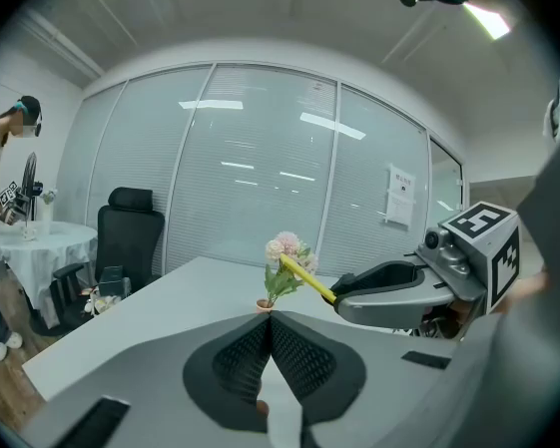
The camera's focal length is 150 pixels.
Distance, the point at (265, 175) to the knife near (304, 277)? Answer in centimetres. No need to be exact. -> Just about 96 centimetres.
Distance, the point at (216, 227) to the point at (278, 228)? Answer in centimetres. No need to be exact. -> Just about 42 centimetres.
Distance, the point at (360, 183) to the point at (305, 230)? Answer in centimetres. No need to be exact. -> Just about 58 centimetres.
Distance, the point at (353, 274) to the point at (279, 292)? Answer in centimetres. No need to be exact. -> Just about 21 centimetres.
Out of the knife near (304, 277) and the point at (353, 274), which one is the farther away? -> My answer is the point at (353, 274).
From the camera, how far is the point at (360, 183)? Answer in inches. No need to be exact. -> Around 42 inches.
